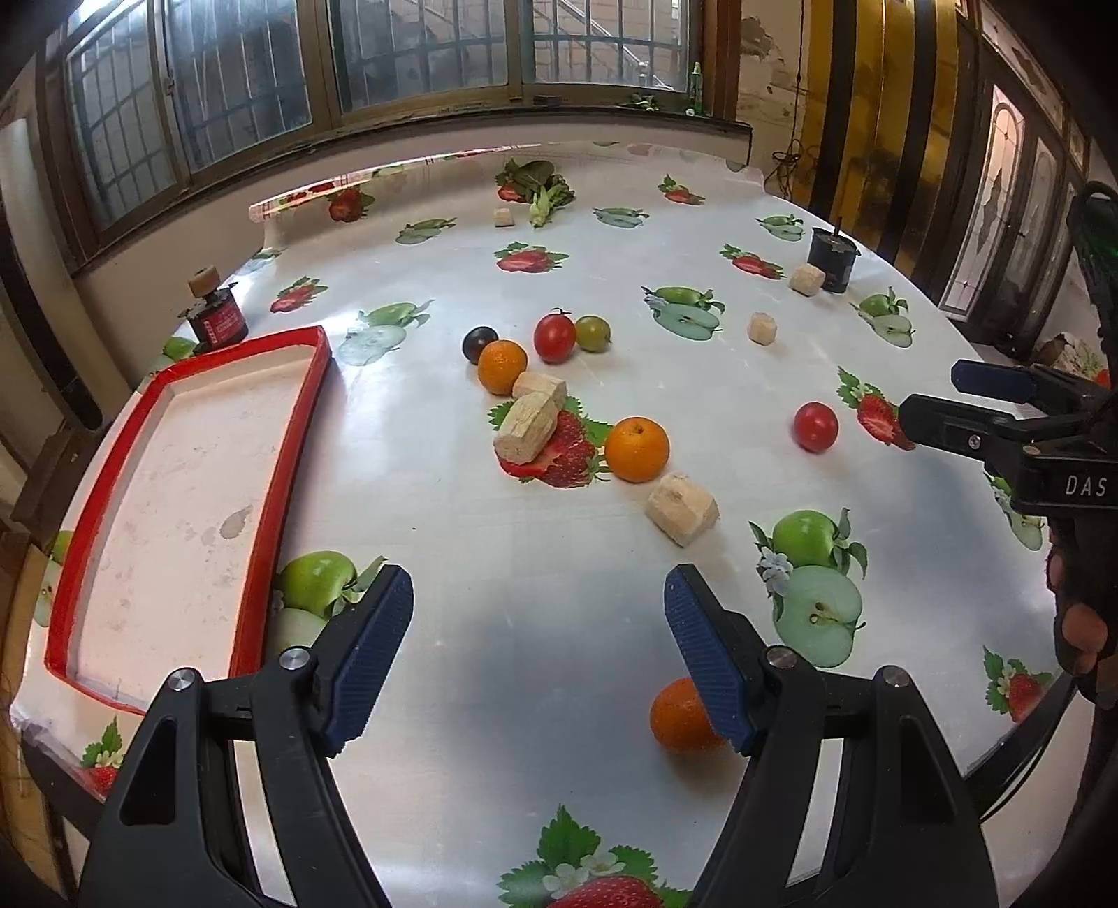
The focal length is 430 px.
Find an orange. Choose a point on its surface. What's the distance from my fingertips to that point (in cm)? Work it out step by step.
Where the fingertips would meet: at (536, 570), depth ≈ 13.1 cm
Orange: at (636, 450), depth ≈ 21.6 cm
Forward = object depth - fingertip depth = 21.6 - 13.1 = 8.5 cm
Right of the fingertips ≈ 5.1 cm
Down from the fingertips ≈ -3.9 cm
Total distance = √(forward² + right² + down²) = √(8.5² + 5.1² + (-3.9)²) = 10.7 cm
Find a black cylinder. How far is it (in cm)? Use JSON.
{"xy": [832, 260], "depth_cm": 36.6}
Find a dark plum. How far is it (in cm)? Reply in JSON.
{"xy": [478, 342], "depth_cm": 29.1}
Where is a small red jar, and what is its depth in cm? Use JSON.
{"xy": [218, 322], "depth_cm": 33.2}
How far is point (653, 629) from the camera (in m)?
0.18
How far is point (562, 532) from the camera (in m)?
0.21
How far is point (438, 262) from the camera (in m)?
0.43
